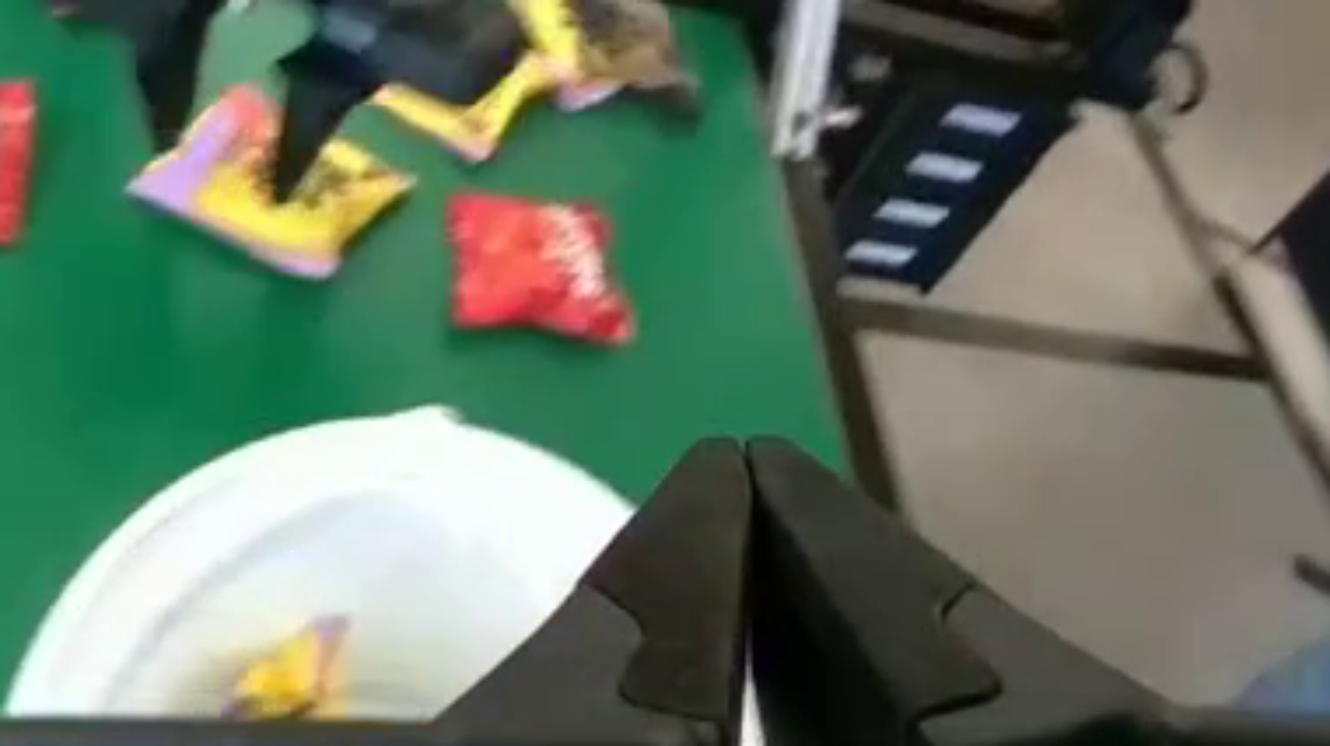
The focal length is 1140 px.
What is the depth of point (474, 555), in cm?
28.5
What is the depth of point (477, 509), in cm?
27.7
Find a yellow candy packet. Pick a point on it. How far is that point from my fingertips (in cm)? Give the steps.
Where the fingertips would meet: at (753, 495), depth ≈ 11.0 cm
Yellow candy packet: at (295, 677), depth ≈ 29.7 cm
Forward = object depth − fingertip depth = 29.7 − 11.0 = 18.7 cm
Right of the fingertips ≈ -10.3 cm
Down from the fingertips ≈ 8.1 cm
Total distance = √(forward² + right² + down²) = √(18.7² + (-10.3)² + 8.1²) = 22.8 cm
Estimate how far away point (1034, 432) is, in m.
1.704
